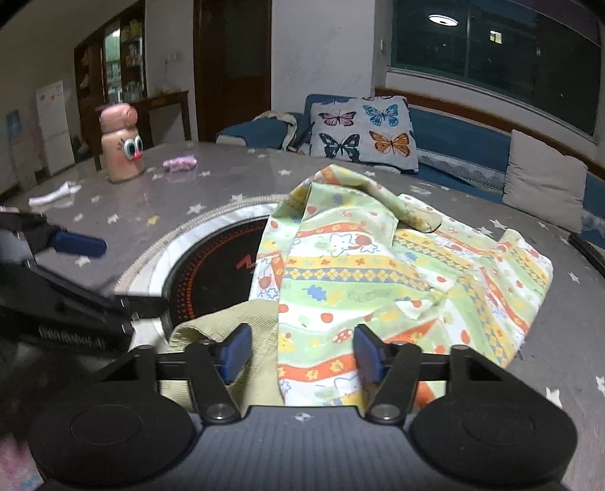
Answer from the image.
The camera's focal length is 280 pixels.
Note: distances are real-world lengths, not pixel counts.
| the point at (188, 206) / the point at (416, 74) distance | 234cm |
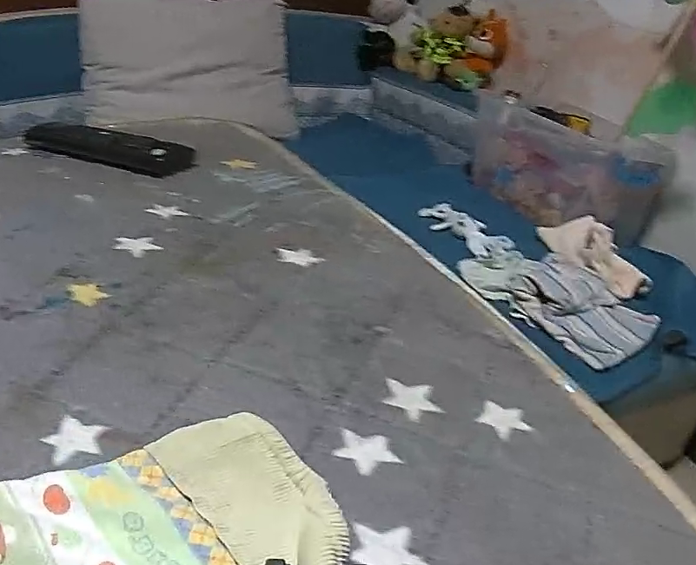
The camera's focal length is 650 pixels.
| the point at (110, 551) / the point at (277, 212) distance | 28cm |
